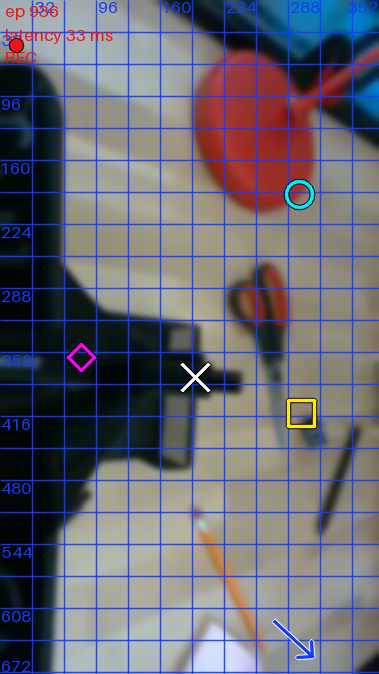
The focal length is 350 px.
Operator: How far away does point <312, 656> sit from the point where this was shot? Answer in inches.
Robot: Roughly 15.2 inches
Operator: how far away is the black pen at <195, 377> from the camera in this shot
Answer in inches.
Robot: Roughly 3.6 inches
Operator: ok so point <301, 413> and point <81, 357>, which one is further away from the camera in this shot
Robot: Point <301, 413>
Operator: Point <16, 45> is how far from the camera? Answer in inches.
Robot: Roughly 9.1 inches
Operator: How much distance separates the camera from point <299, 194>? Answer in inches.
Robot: Roughly 14.2 inches
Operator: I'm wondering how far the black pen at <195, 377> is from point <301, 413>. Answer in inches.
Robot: Roughly 13.0 inches
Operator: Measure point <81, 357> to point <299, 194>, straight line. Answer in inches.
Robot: Roughly 14.1 inches
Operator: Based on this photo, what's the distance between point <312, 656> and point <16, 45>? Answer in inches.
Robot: Roughly 25.0 inches
